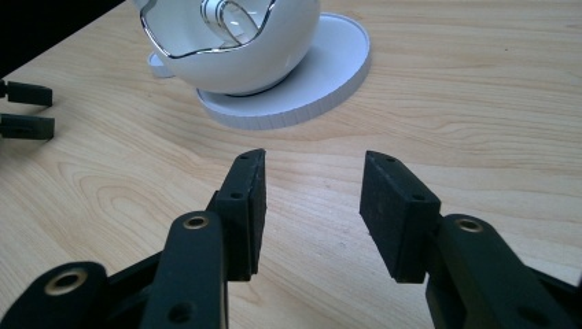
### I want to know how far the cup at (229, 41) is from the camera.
0.193 metres

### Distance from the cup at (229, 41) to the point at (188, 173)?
0.102 metres

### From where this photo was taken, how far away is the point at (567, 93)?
0.195 metres

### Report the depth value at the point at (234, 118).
0.243 metres

